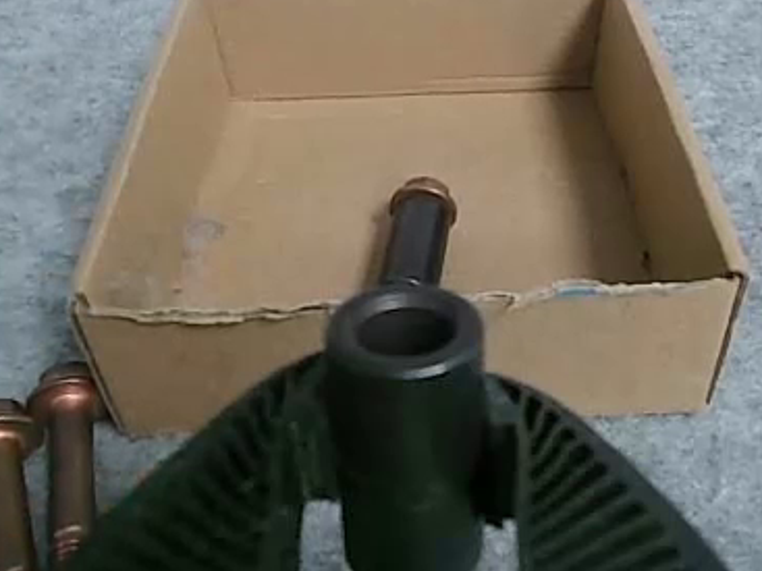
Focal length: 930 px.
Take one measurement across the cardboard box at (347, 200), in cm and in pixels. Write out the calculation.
True span ≈ 15.4 cm
Endpoints: (98, 211), (712, 186)
Span in pixels = √((712 − 98)² + (211 − 186)²) = 615 px
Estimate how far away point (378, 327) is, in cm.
12.0
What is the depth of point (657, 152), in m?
0.279
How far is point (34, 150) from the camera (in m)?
0.338
